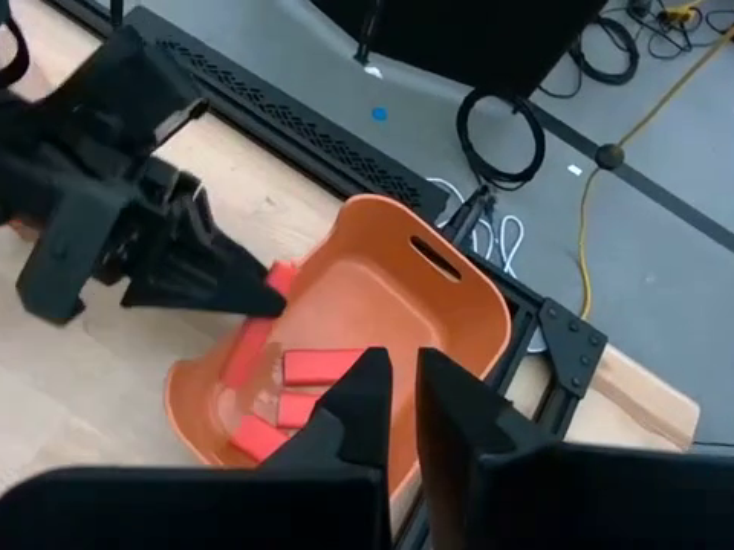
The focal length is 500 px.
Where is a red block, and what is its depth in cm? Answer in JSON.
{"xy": [256, 437], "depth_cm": 33.2}
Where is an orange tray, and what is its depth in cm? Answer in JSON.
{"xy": [389, 291], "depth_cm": 40.2}
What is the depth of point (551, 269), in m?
1.46
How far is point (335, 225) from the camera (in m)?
0.35
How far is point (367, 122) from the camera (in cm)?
150.9
